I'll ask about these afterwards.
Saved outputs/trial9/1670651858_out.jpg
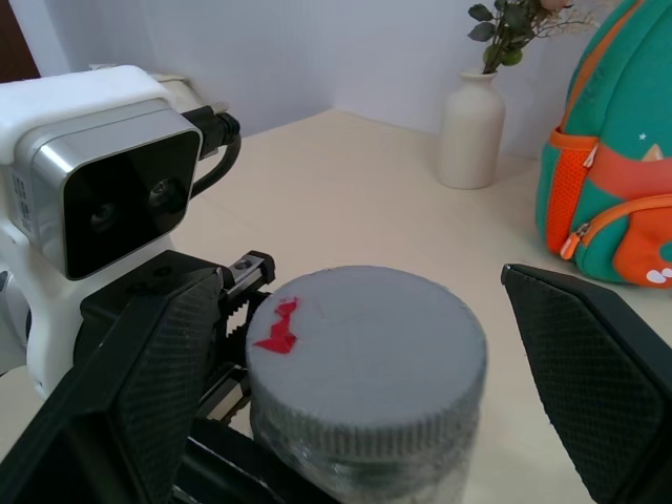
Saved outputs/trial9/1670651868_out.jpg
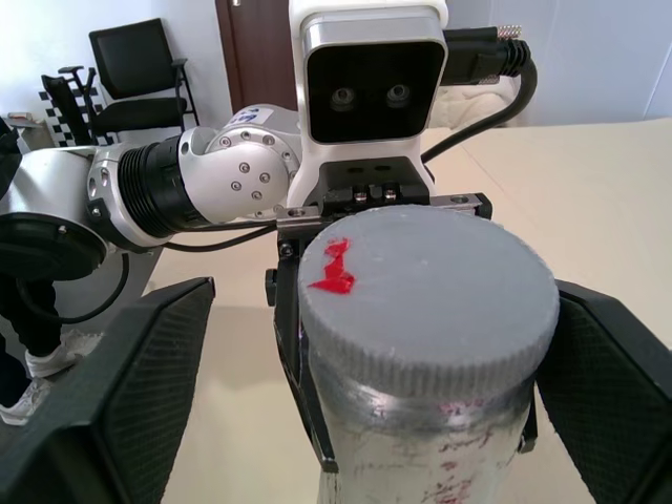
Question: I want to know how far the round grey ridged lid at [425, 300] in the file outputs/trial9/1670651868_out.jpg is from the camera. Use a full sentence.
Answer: The distance between the camera and the round grey ridged lid at [425, 300] in the file outputs/trial9/1670651868_out.jpg comes out to 7.1 centimeters.

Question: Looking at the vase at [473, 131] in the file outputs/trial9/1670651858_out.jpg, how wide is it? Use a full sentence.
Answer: The vase at [473, 131] in the file outputs/trial9/1670651858_out.jpg has a width of 7.3 centimeters.

